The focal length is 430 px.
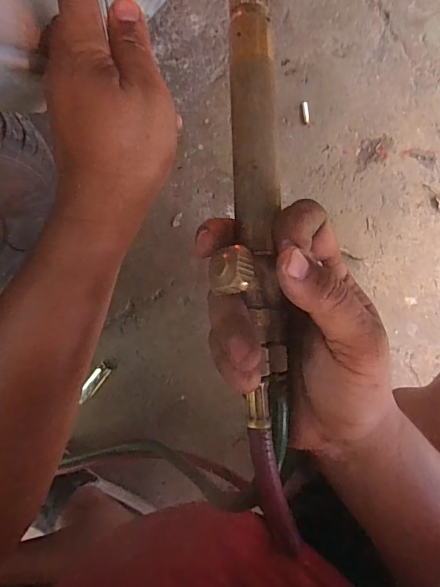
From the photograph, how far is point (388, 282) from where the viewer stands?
0.732m

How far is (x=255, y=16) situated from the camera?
0.829ft

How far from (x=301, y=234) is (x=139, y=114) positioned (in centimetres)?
11.2

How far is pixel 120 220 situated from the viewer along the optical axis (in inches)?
9.76

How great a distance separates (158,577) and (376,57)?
77.2cm

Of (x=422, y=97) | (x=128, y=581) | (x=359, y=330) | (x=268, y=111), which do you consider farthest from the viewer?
(x=422, y=97)

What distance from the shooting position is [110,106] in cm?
22.6

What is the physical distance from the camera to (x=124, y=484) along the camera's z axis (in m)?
0.775

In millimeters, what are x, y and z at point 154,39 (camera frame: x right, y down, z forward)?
(-116, -447, 705)

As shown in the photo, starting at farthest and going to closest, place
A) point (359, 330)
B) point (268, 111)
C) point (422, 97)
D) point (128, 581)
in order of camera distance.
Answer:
point (422, 97)
point (128, 581)
point (268, 111)
point (359, 330)

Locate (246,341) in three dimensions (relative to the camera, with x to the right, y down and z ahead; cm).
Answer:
(1.4, 2.3, 22.2)

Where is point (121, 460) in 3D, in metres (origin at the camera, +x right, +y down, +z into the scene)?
(-0.167, 0.277, 0.778)

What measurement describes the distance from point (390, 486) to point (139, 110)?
265 mm

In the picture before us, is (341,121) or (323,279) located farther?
(341,121)

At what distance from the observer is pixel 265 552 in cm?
35.4

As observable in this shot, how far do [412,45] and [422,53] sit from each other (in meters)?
0.021

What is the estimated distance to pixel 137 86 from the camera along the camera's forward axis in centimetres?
22.9

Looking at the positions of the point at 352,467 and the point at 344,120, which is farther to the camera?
the point at 344,120

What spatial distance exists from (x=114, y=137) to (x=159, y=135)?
1.08 inches

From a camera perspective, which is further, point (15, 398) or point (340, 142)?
point (340, 142)

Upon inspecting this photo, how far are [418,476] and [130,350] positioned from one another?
57.0 cm

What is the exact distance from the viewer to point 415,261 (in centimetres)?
72.0

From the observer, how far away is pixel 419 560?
0.301 metres
